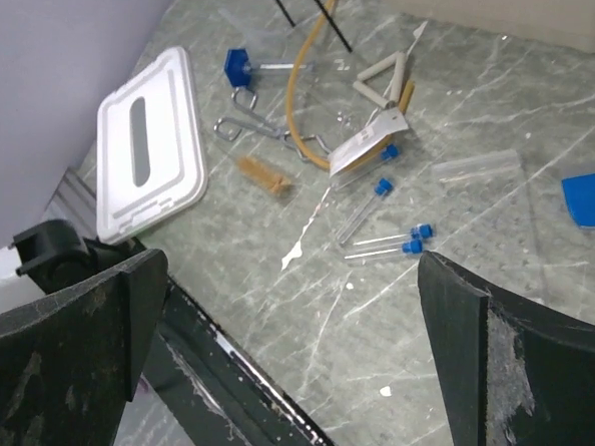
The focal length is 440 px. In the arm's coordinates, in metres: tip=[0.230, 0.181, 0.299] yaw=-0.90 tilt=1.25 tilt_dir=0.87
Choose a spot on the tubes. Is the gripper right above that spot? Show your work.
Tubes: pixel (387, 245)
Spot straight below the gripper: (469, 314)
Gap right in the image ~ -0.074 m
Gap up in the image ~ 0.073 m
Image right, in the arm's axes = (cos(yaw), sin(yaw)) = (cos(-0.90), sin(-0.90)) = (0.622, -0.783)
Image up, in the arm's axes = (-sin(yaw), cos(yaw)) = (0.783, 0.622)
Move = gap right * image right + gap up * image up = -0.074 * (0.622, -0.783) + 0.073 * (0.783, 0.622) = (0.011, 0.103) m
Goal = tip + move = (0.230, 0.181) + (0.011, 0.103) = (0.241, 0.284) m
Distance to move = sqrt(0.011**2 + 0.103**2) = 0.104 m
Lined up (within 0.02 m)? 0.104 >= 0.02, so no
